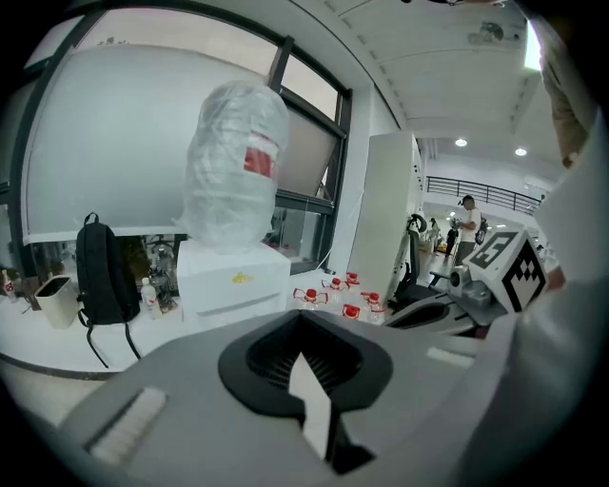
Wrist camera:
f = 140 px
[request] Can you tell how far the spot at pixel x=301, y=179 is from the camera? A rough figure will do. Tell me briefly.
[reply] Around 1.3 metres.
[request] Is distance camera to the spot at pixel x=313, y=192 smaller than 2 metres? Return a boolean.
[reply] true
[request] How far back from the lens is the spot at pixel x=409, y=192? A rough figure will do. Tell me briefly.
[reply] Roughly 1.0 metres from the viewpoint.
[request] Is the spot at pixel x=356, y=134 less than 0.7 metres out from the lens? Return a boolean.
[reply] false
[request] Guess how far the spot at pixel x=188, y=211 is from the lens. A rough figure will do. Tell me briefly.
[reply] Estimated at 0.3 metres.
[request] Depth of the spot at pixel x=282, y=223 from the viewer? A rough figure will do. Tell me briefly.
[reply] Maybe 1.3 metres.
